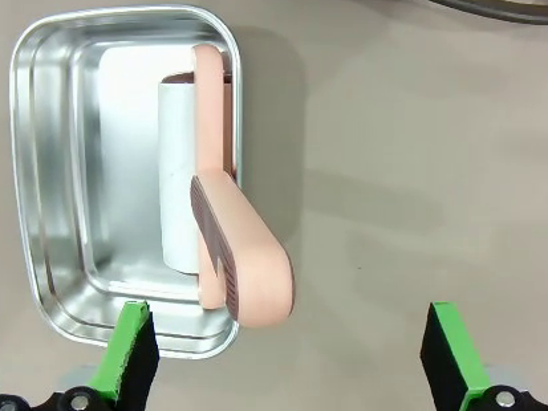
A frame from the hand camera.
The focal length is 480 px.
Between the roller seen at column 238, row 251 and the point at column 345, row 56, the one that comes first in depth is the roller seen at column 238, row 251.
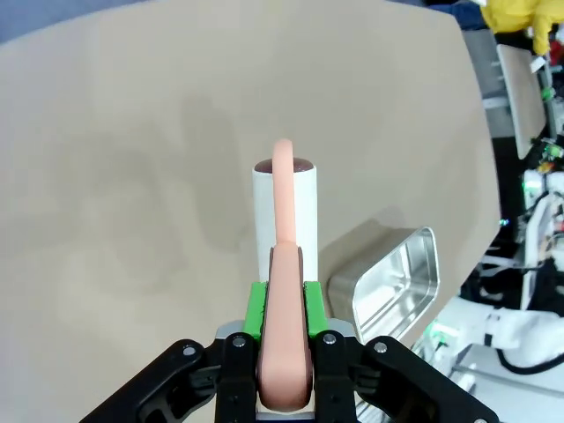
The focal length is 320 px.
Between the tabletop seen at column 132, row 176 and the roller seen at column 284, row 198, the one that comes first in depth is the roller.
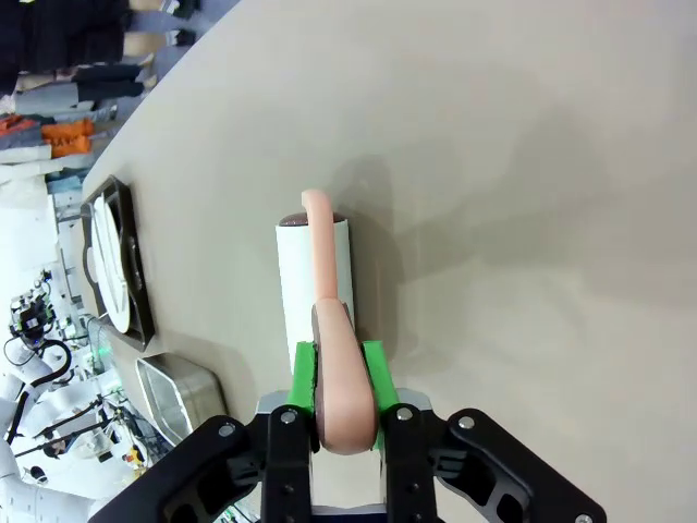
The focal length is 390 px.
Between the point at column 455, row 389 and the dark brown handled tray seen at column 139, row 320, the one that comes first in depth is the point at column 455, row 389.
